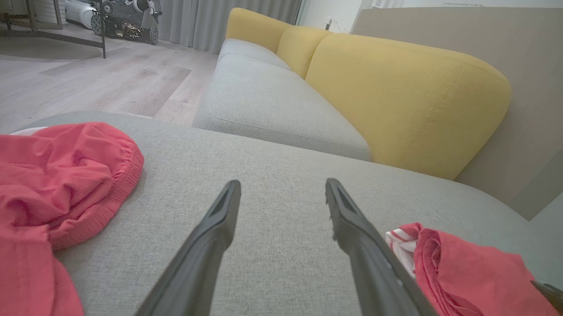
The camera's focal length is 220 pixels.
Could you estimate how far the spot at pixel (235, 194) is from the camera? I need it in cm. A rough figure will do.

10 centimeters.

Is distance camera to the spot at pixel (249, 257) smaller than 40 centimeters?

Yes.

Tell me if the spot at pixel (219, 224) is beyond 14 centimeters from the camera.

No.

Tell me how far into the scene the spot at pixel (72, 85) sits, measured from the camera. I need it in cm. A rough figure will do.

115 centimeters.

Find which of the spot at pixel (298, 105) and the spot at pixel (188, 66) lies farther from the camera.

The spot at pixel (188, 66).

